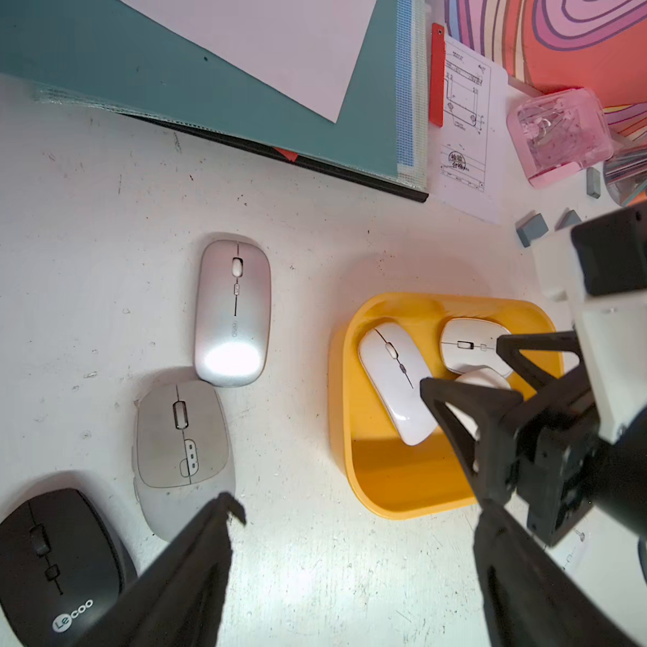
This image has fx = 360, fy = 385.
Where does the matte mouse near (233,297) sit, left or right, with respect to the gripper? My answer: left.
Is the white mouse near (388,351) left or right of the gripper, and by how much? [m] Approximately 0.033 m right.
Approach-axis distance from fingertips to the matte mouse near (233,297), please. [m] Something like 0.197 m.
Tool tip moves 0.3 m along its heading. Still short of the white mouse near (388,351) afterwards? no
